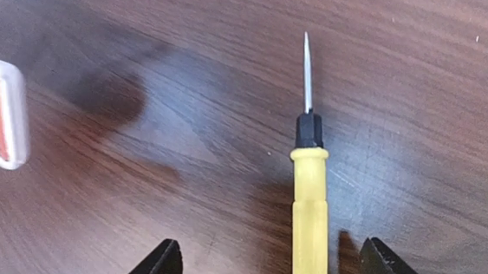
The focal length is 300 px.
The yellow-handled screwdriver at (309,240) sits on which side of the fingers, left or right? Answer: right
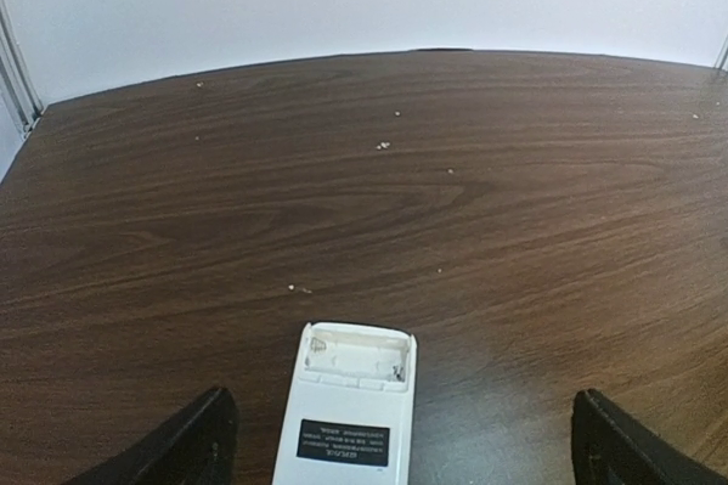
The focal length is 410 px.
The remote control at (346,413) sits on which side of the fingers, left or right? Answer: left
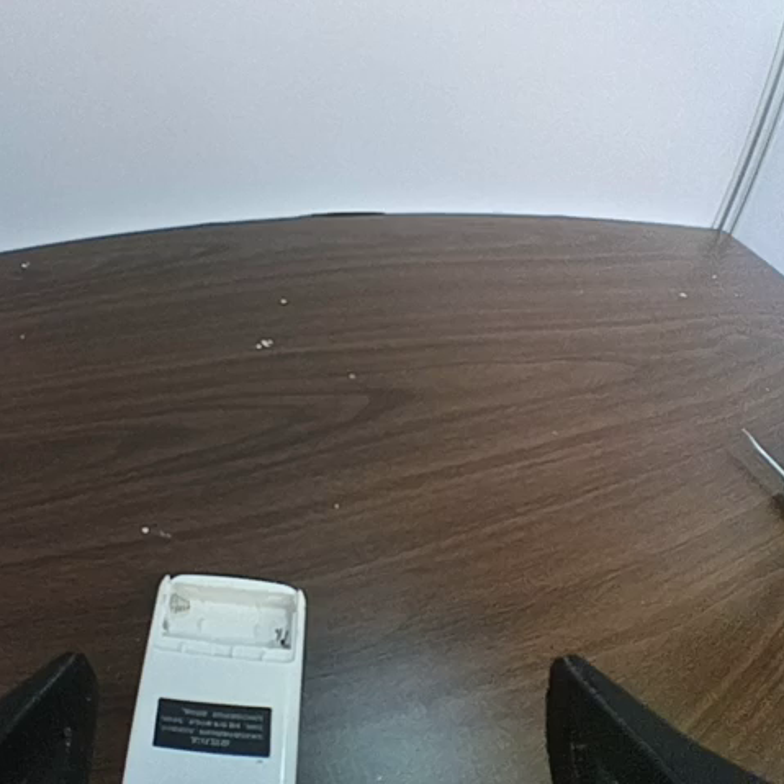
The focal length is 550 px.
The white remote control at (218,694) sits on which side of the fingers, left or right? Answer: left
